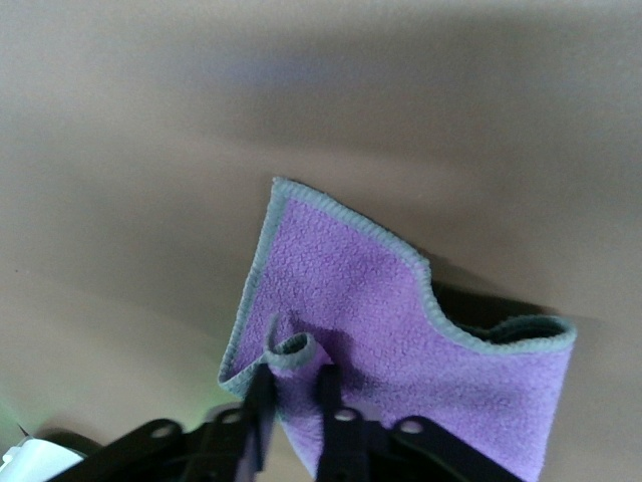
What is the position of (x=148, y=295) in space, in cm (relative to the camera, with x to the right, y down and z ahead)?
(-9.0, 2.7, 20.0)

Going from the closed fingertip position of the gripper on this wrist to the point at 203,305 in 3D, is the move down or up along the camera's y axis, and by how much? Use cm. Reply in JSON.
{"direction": "up", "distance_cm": 2.9}

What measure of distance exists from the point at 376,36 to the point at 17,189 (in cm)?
19.2

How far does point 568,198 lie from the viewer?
10.9 centimetres

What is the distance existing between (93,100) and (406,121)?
120mm

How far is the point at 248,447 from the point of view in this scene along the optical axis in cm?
11.0

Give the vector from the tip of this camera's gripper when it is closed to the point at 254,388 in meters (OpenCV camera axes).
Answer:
(-0.014, -0.008, -0.026)

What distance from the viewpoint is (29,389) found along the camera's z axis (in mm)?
326

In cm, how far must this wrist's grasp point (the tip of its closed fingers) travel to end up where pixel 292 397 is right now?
1.9

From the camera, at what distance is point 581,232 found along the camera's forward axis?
0.367 ft

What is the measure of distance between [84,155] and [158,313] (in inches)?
3.40

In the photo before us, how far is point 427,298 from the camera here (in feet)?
0.420

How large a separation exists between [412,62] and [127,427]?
0.321m

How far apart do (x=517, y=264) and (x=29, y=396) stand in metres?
0.401

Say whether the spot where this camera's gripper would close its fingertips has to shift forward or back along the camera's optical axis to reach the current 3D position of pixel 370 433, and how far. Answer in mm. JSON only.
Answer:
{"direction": "back", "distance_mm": 49}

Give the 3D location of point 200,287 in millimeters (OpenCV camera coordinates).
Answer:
(-58, 21, 182)

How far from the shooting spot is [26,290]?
0.242 meters

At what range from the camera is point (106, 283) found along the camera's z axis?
20.8 centimetres

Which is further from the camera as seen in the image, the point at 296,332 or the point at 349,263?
the point at 296,332

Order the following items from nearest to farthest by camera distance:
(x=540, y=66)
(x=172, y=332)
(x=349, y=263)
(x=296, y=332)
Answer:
1. (x=540, y=66)
2. (x=349, y=263)
3. (x=296, y=332)
4. (x=172, y=332)

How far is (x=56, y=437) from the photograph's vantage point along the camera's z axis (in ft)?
1.198

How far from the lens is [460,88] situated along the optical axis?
0.104 m

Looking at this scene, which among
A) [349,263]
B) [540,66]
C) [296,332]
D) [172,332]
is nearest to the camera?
[540,66]

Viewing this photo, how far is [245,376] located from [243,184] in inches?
3.40

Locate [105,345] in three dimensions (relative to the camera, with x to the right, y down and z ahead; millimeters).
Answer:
(-137, 65, 243)

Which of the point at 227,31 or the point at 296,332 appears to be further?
the point at 296,332
